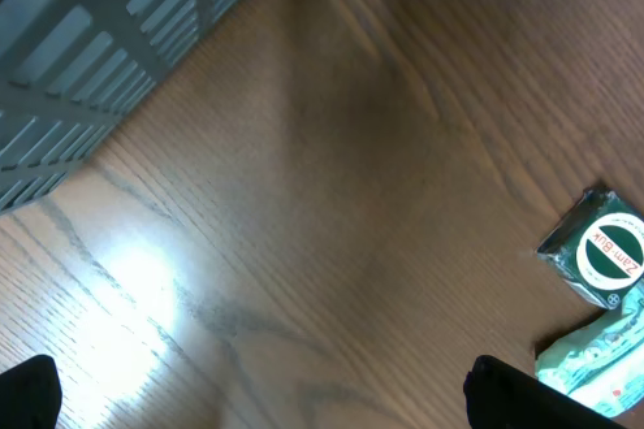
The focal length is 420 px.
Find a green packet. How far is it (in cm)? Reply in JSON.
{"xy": [604, 245], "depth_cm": 29.7}
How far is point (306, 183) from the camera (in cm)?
30.6
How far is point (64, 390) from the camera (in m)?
0.323
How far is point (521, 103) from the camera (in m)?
0.303
